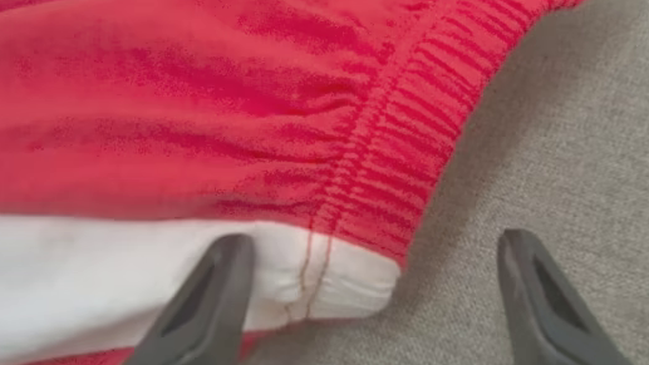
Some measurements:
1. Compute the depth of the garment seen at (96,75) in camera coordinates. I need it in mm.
133 mm
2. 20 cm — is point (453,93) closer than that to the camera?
yes
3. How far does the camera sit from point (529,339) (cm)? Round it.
9 cm
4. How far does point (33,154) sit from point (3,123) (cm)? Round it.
1 cm
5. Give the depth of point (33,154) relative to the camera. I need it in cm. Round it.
13 cm
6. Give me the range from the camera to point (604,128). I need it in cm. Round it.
16 cm
